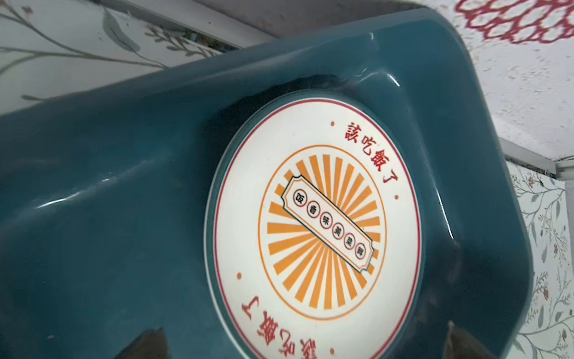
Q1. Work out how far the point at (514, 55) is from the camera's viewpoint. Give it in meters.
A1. It's roughly 0.283 meters from the lens.

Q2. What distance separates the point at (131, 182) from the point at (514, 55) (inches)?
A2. Around 13.2 inches, point to point.

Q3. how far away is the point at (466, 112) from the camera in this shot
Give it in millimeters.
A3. It's 265 millimeters away.

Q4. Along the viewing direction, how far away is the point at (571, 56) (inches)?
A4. The point at (571, 56) sits about 10.8 inches away.

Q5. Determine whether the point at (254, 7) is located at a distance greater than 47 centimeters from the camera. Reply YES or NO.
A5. NO.

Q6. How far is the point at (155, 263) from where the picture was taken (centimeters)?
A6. Depth: 18.5 centimeters.

